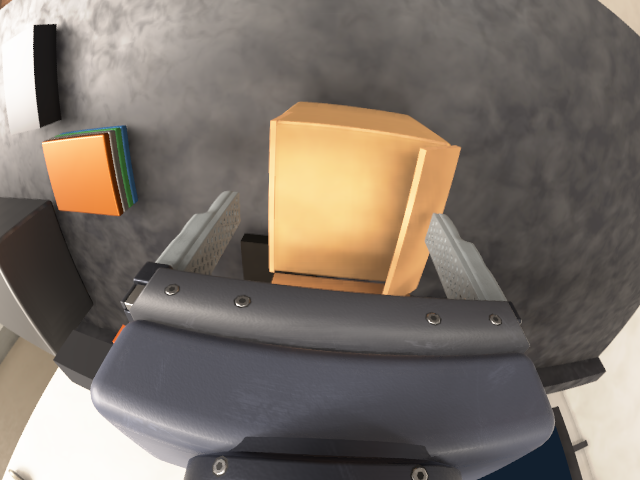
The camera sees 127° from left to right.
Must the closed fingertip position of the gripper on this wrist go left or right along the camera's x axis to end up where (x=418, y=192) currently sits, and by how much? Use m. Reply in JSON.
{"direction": "right", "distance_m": 0.047}

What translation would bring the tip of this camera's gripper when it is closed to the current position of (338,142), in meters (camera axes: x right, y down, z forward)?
(0.003, -0.047, 0.010)

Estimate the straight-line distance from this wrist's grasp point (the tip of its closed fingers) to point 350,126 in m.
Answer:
0.059

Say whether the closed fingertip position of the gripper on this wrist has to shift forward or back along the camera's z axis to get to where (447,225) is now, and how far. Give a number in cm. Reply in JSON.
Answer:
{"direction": "back", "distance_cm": 1.9}

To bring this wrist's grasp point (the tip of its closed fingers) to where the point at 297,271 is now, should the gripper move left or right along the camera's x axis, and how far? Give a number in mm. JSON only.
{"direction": "left", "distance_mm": 27}

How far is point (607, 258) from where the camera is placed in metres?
0.354

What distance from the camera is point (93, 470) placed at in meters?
0.677

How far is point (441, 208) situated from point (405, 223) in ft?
0.134

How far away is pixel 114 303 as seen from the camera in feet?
1.580

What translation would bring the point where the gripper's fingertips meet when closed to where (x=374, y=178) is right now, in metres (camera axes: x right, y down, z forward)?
(0.027, -0.027, 0.022)

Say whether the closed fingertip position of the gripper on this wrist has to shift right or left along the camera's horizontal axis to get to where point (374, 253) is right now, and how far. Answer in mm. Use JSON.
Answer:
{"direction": "right", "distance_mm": 33}

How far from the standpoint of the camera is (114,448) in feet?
2.638

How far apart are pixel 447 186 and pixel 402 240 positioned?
50 millimetres

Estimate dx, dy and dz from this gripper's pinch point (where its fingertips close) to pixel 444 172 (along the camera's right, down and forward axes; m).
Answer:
(0.068, -0.028, 0.002)

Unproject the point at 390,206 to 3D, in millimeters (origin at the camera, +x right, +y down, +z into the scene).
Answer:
(49, -23, 195)

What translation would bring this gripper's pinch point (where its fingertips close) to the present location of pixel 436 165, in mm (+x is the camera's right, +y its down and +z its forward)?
(58, -30, -9)

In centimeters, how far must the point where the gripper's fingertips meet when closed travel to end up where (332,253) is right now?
6.1

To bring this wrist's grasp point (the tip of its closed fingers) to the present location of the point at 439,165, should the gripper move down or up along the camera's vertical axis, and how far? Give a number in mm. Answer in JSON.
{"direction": "up", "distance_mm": 30}

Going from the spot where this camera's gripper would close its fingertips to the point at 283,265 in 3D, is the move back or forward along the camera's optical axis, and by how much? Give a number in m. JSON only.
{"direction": "forward", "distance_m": 0.065}

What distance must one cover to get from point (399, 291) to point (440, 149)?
0.353 ft
